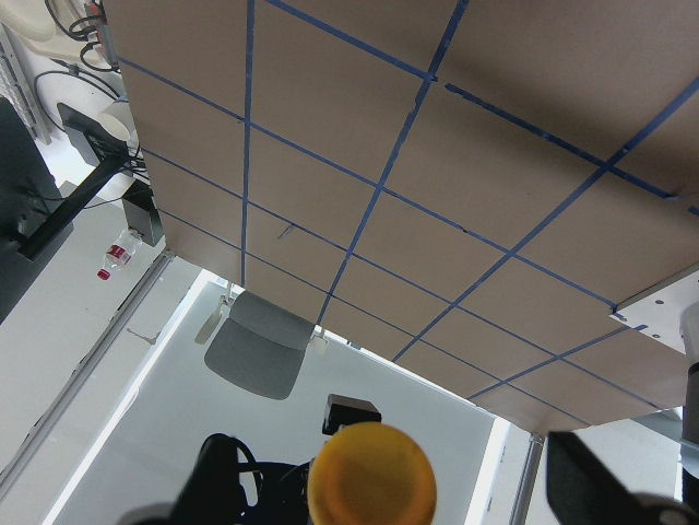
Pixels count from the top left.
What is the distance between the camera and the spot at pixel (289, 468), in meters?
That's 0.335 m.
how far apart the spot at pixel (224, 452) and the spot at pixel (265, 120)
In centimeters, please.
Roughly 72.6 cm.
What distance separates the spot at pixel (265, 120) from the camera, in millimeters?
Its depth is about 802 mm.
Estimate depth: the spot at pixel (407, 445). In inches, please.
Somewhere near 8.2 in.
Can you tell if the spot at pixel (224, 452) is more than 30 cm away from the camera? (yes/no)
No
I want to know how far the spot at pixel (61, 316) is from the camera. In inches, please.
I'd estimate 94.9 in.
